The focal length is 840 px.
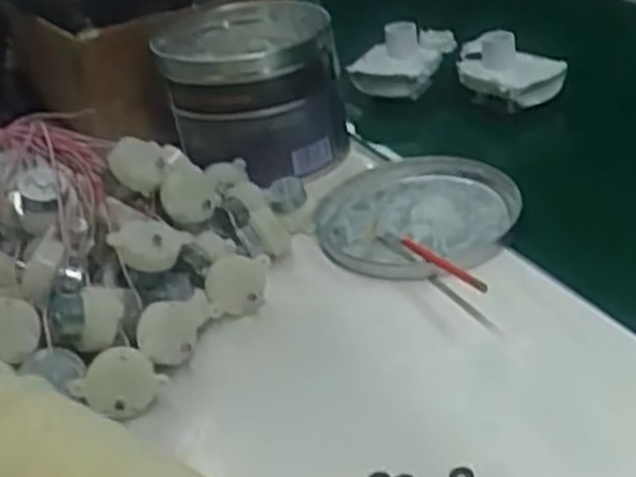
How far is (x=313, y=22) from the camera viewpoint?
64.5cm

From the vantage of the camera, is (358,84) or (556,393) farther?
(358,84)

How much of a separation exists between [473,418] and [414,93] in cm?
38.2

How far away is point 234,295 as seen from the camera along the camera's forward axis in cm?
48.1

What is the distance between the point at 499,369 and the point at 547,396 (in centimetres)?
3.2

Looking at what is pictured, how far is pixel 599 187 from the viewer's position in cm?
112.3

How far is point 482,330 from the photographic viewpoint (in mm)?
442

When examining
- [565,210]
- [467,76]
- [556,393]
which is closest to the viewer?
[556,393]

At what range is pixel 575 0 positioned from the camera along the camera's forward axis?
1.022m

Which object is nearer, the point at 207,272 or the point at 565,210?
the point at 207,272

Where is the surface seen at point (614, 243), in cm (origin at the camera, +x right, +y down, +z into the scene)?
(42.6, 0.8, 117.0)

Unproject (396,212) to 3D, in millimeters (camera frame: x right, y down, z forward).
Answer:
(53, -17, 559)

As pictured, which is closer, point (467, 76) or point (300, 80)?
point (300, 80)

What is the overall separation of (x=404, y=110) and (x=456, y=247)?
0.254m

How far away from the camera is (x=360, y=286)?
1.647ft

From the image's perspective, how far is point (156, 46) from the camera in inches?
23.15

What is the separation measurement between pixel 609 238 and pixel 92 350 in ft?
2.972

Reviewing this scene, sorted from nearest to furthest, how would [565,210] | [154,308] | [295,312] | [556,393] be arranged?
[556,393] → [154,308] → [295,312] → [565,210]

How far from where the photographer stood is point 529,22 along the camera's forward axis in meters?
1.130

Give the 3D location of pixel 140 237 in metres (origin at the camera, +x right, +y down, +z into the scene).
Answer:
(-0.094, -0.001, 0.465)

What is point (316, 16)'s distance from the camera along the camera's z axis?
0.642m

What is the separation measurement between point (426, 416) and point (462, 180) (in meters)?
0.213

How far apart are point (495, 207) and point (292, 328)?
162mm
